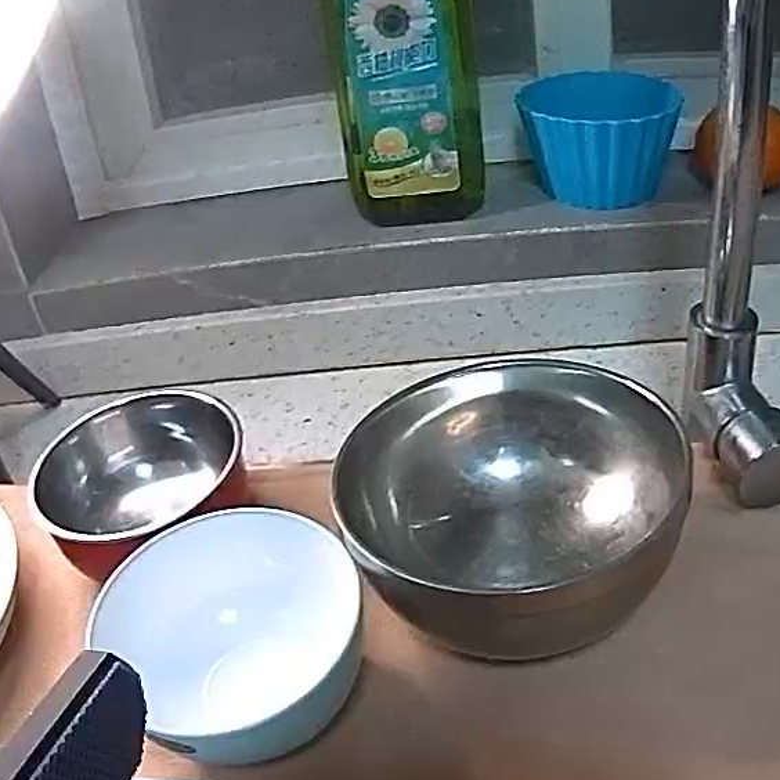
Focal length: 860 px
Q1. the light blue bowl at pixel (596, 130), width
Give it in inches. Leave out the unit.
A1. 4

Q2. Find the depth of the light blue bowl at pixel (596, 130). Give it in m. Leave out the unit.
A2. 0.49

